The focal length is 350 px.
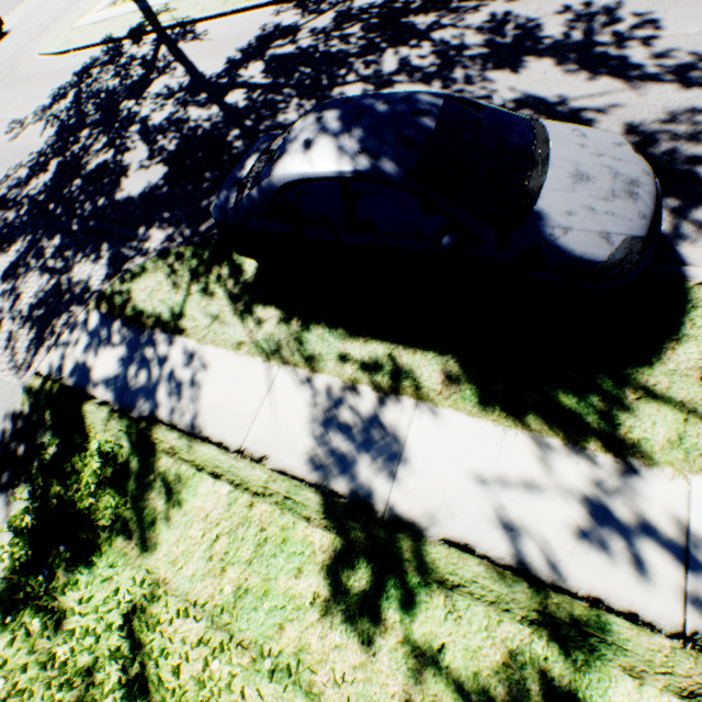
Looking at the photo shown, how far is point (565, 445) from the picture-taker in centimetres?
314

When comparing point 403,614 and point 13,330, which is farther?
point 13,330

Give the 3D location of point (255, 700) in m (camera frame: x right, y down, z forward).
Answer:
(-0.81, 2.95, 2.96)

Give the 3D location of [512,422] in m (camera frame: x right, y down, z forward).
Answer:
(1.54, 0.68, 3.34)

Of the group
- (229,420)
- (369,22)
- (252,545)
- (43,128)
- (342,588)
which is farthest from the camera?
(43,128)

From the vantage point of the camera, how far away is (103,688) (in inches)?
133

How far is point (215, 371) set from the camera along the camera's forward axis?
4.66 metres

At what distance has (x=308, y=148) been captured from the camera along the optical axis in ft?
12.1

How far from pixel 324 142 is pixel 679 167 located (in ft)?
14.0

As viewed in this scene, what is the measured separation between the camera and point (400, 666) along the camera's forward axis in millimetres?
2848

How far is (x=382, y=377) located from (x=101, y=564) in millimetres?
3821

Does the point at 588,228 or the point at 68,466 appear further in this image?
the point at 68,466

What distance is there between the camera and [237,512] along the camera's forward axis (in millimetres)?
3809

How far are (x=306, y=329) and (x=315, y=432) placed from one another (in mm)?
1369

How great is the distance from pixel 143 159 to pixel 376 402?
8.53 metres

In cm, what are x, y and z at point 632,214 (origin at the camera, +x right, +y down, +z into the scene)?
(246, -120, 307)

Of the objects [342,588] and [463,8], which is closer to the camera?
[342,588]

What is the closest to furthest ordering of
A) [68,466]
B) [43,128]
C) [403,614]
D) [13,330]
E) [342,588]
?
[403,614]
[342,588]
[68,466]
[13,330]
[43,128]

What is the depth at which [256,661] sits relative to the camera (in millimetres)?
3141

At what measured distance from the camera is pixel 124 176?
8180mm

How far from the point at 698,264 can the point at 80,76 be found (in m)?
18.8

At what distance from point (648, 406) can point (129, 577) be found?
5.45 metres

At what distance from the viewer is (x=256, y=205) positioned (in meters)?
4.07
